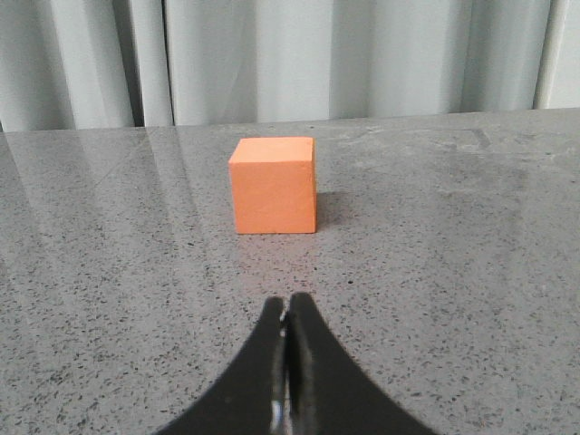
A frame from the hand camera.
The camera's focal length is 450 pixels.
farther one between the orange cube near column 274, row 184 and the spot at pixel column 464, row 340 ... orange cube near column 274, row 184
the spot at pixel column 21, row 306 distance to camera (inches) ... 10.8
sensor-to-spot at pixel column 131, row 243 distance (inches) ... 13.4
which nearer the spot at pixel column 312, row 153 or the spot at pixel column 228, row 290 ... spot at pixel column 228, row 290
distance from camera to the spot at pixel column 69, row 202 (inches) ... 16.4
distance camera to the spot at pixel column 300, row 134 (inches) ... 23.3
